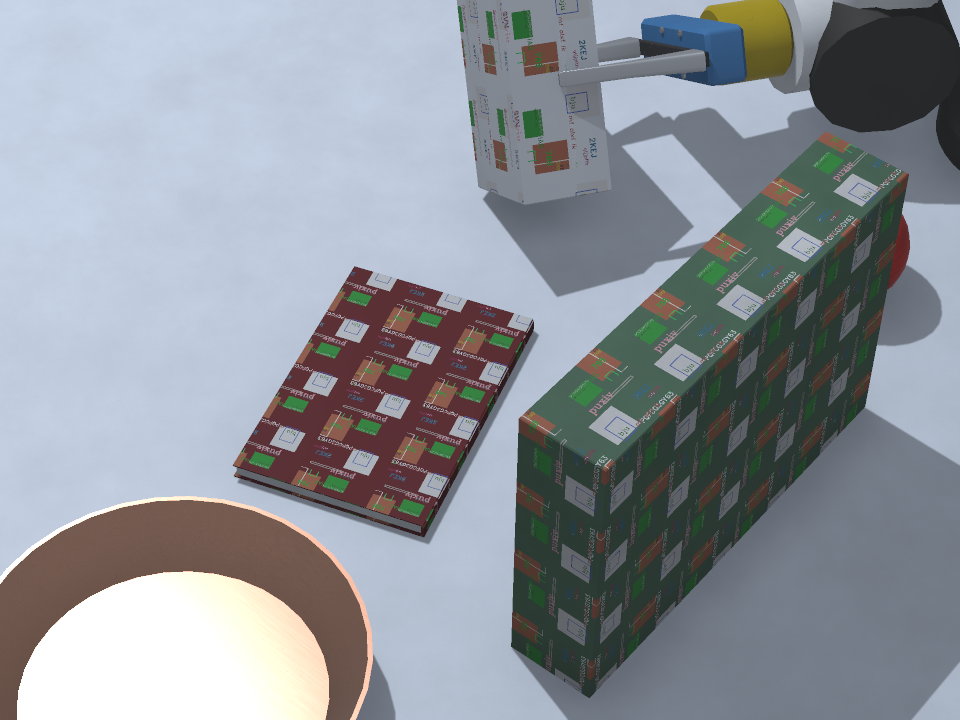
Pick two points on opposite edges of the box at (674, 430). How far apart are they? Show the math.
True size ≈ 34.5 cm
Opposite edges: (513, 601), (906, 186)
Size in pixels = sqrt((906 - 513)^2 + (601 - 186)^2) = 572 px
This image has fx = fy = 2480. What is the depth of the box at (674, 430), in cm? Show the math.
Depth = focal length * true size / size in pixels = 2480 * 34.5 / 572 = 149.6 cm
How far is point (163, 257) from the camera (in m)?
1.734
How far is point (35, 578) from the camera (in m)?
1.503
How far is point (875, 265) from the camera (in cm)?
152.2
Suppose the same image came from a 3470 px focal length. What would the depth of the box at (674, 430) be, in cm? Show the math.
Depth = focal length * true size / size in pixels = 3470 * 34.5 / 572 = 209.3 cm
